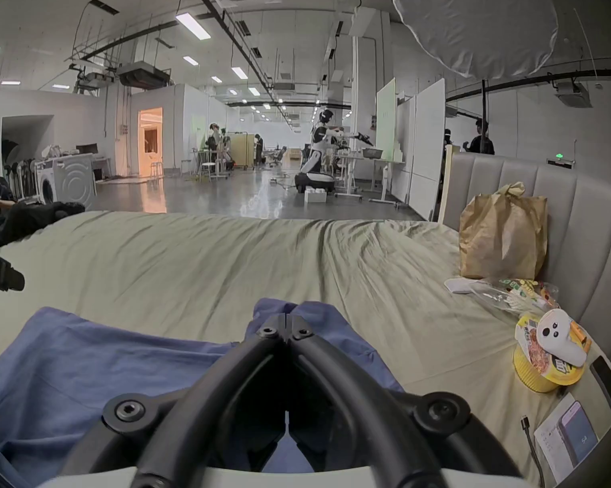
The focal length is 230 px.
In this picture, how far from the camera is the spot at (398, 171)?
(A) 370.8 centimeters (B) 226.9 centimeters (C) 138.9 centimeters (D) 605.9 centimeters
(A) 370.8 centimeters
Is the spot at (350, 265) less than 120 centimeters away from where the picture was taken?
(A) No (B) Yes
(B) Yes
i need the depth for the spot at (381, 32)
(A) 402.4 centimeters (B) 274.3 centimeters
(A) 402.4 centimeters
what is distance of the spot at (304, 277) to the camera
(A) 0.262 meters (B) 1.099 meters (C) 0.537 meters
(C) 0.537 meters
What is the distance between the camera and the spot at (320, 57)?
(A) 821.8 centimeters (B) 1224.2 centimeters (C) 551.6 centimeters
(C) 551.6 centimeters
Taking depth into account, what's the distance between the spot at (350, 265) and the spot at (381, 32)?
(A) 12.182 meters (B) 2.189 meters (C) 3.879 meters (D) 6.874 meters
(D) 6.874 meters
